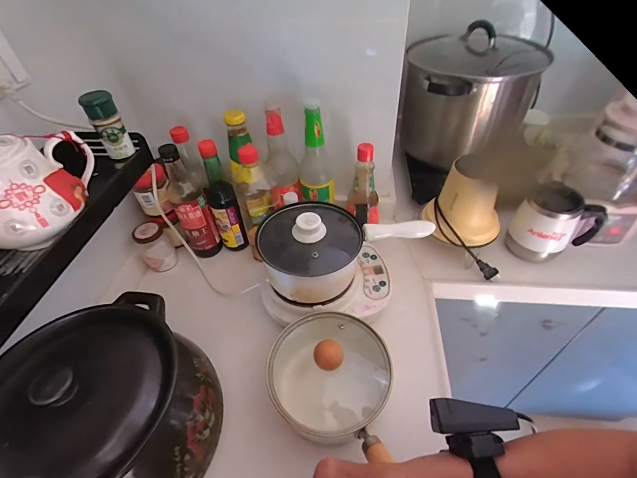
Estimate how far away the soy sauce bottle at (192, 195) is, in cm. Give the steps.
Opposite edges: (164, 145), (212, 256)
Physical span ≈ 23.7 cm
Apparent span = √((212 − 164)² + (256 − 145)²) = 121 px
Focal length ≈ 330 px
Depth = focal length × physical span / apparent span = 330 × 23.7 / 121 = 64.6 cm
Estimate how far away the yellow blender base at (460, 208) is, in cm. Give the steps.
Opposite edges: (486, 182), (446, 242)
Physical span ≈ 14.0 cm
Apparent span = √((486 − 446)² + (242 − 182)²) = 72 px
Depth = focal length × physical span / apparent span = 330 × 14.0 / 72 = 64.2 cm
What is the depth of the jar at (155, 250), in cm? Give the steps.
Opposite edges: (144, 222), (166, 271)
Physical span ≈ 10.8 cm
Apparent span = √((166 − 144)² + (271 − 222)²) = 54 px
Depth = focal length × physical span / apparent span = 330 × 10.8 / 54 = 66.0 cm
